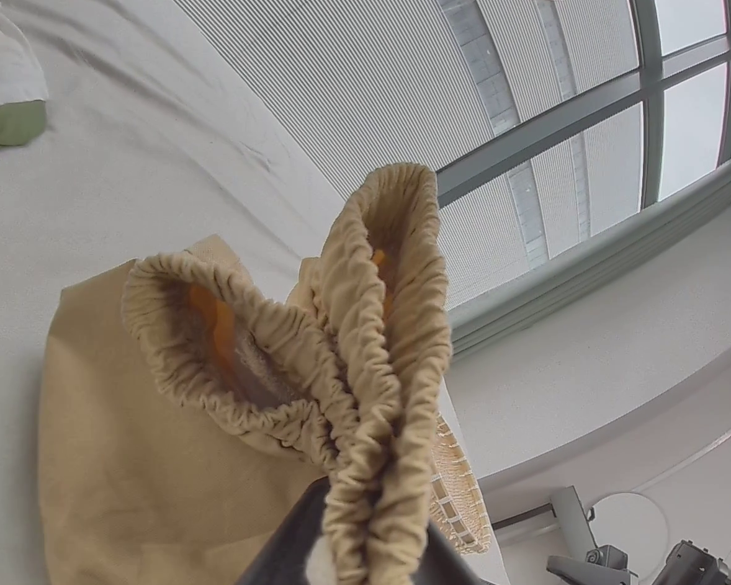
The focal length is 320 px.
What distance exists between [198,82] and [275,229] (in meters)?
0.353

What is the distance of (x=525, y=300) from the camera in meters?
1.735

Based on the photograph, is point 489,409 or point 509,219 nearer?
point 509,219

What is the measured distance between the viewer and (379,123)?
1.169 meters

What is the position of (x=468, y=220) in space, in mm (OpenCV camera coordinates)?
(476, -337, 1449)

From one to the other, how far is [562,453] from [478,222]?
1.486m

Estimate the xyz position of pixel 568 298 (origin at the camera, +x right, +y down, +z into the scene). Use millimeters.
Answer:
(1232, 23, 1764)

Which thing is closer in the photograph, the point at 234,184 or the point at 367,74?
the point at 234,184

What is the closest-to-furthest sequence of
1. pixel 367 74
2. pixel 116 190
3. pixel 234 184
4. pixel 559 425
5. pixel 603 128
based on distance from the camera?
pixel 116 190 < pixel 234 184 < pixel 367 74 < pixel 603 128 < pixel 559 425

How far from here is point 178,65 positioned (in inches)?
18.55

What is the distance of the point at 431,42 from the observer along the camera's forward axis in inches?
38.72

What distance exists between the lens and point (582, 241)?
165.0 centimetres

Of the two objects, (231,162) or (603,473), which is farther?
(603,473)

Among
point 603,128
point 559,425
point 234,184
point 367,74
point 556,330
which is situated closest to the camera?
point 234,184

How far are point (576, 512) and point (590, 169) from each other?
192.7 cm

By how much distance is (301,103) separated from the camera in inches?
41.05

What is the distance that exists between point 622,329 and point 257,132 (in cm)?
210.8

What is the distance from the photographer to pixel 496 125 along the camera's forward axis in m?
1.271

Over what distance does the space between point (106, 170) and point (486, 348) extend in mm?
2037

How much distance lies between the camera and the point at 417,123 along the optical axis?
47.39 inches

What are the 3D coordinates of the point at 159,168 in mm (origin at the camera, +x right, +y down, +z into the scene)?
(-235, -147, 318)

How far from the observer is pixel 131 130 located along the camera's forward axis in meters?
0.297

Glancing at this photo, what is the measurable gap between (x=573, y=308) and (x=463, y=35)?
162.4 cm
